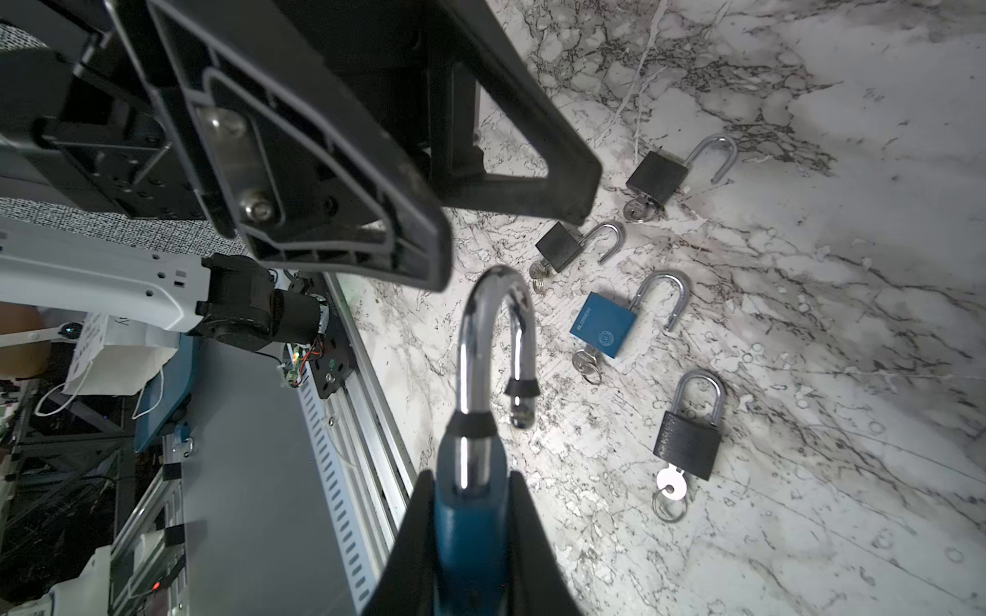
(1) how big is the dark padlock near column 686, row 445 lengthwise
In cm, please. Answer in a sentence.
Solution: The span of the dark padlock near column 686, row 445 along its longest direction is 6.0 centimetres.
(2) please estimate depth for the dark padlock near column 686, row 445
In cm, please. Answer in a sentence.
Solution: The camera is separated from the dark padlock near column 686, row 445 by 21.2 centimetres.
(3) What's the straight distance from the blue padlock near column 604, row 322 over to the key near column 672, row 484 (cm)? Answer in a sentence.
Solution: The segment joining the blue padlock near column 604, row 322 and the key near column 672, row 484 has a length of 10.5 centimetres.
